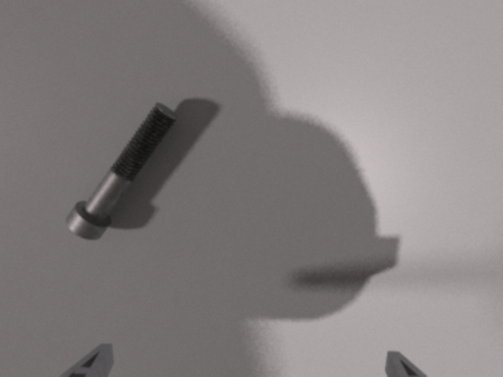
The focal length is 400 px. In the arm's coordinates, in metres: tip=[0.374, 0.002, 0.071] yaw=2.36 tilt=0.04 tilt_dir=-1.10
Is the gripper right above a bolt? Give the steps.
Bolt: pixel (120, 176)
Spot straight below the gripper: (254, 290)
Error right in the image ≈ -0.041 m
Error up in the image ≈ 0.043 m
Image right, in the arm's axes = (cos(yaw), sin(yaw)) = (cos(2.36), sin(2.36)) = (-0.710, 0.704)
Image up, in the arm's axes = (-sin(yaw), cos(yaw)) = (-0.704, -0.710)
Move = error right × image right + error up × image up = -0.041 × (-0.710, 0.704) + 0.043 × (-0.704, -0.710) = (-0.001, -0.059) m
Target = tip + move = (0.374, 0.002) + (-0.001, -0.059) = (0.373, -0.057) m
Length of the move = √((-0.001)² + (-0.059)²) = 0.059 m
Lined up (within 0.02 m)? 0.059 ≥ 0.02, so no
